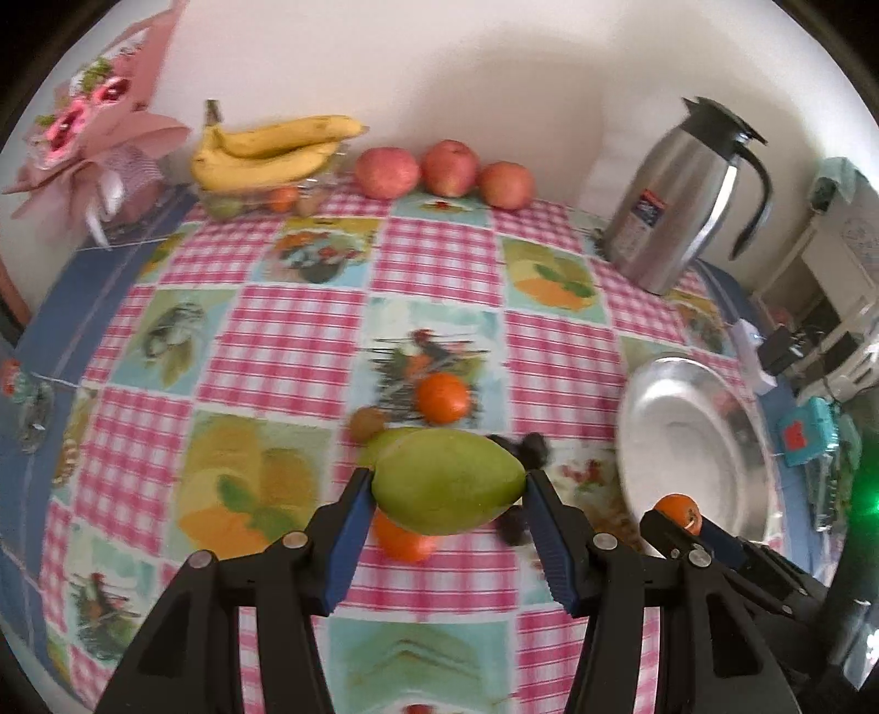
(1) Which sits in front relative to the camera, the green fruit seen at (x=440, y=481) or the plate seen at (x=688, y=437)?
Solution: the green fruit
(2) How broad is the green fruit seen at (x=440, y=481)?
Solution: about 0.036 meters
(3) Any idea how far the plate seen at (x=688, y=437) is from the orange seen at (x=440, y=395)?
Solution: about 0.253 meters
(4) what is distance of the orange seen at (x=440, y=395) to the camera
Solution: about 0.217 meters
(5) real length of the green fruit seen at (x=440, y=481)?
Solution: about 0.051 meters
